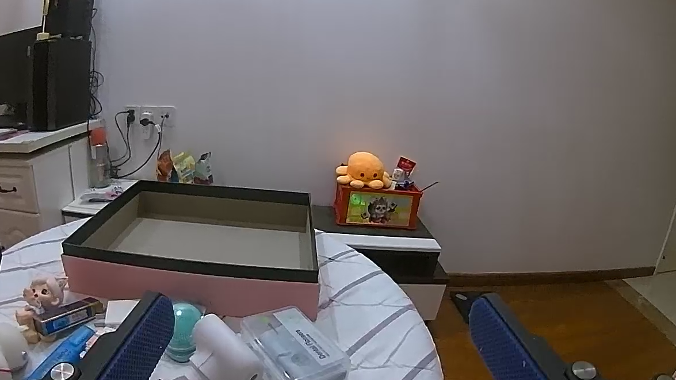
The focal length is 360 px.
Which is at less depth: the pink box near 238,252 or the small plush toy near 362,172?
Looks like the pink box.

